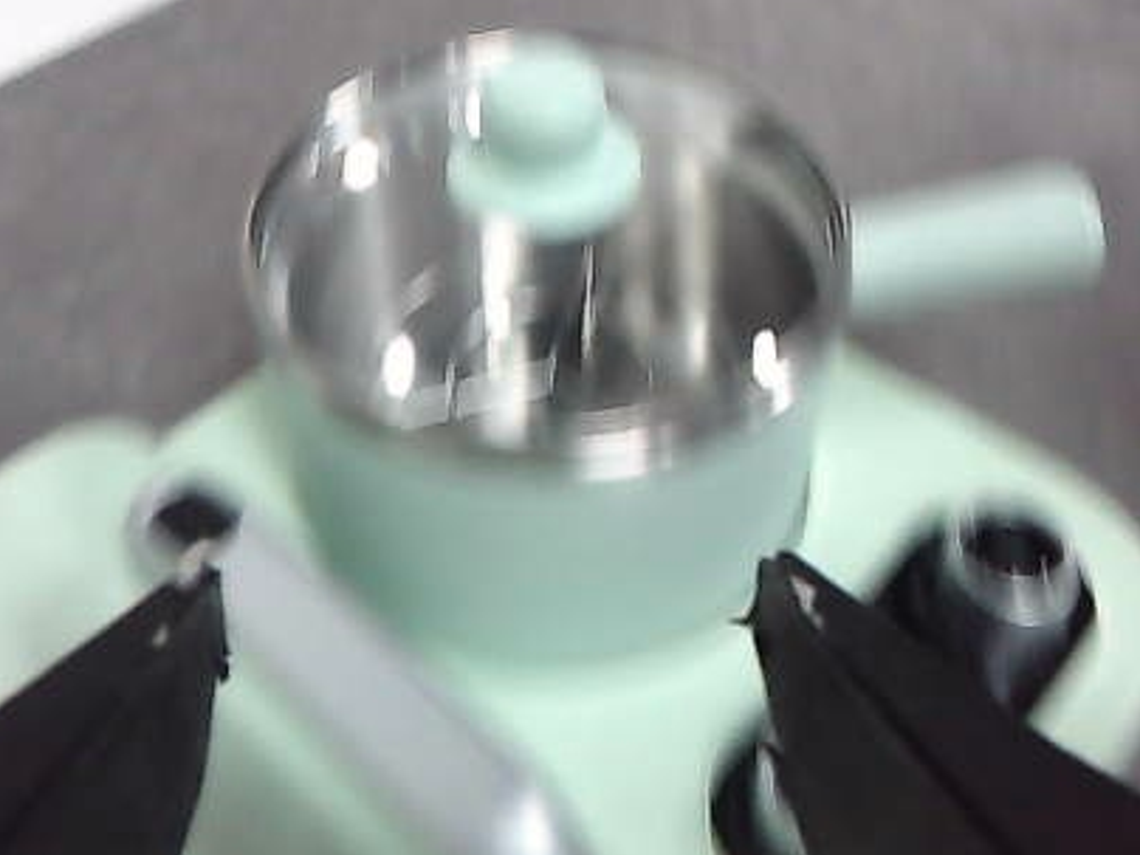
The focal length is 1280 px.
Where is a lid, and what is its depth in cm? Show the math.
Position in the image: (520, 204)
Opposite edges: (261, 193), (840, 303)
Size in pixels = sqrt((840 - 261)^2 + (303 - 193)^2) = 589 px
Actual size: about 15.4 cm
Distance from the camera = focal length * actual size / size in pixels = 1280 * 15.4 / 589 = 33.5 cm
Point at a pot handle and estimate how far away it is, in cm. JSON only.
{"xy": [1011, 232], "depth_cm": 36.5}
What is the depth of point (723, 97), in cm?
37.3
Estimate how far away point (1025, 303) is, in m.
0.510
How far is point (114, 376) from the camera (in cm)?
50.6
